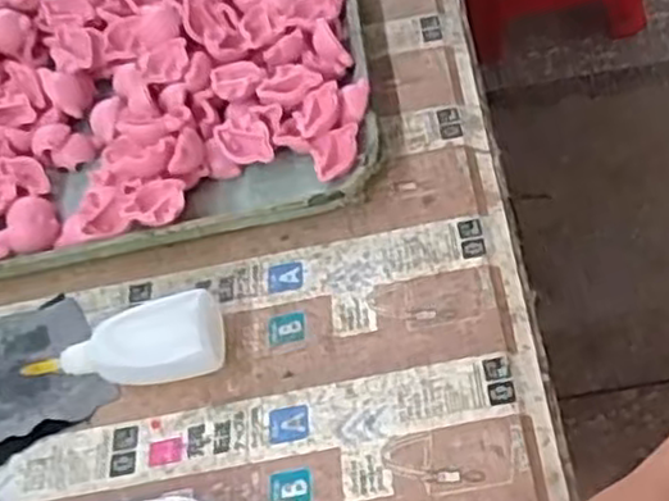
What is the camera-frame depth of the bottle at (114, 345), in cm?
45.7
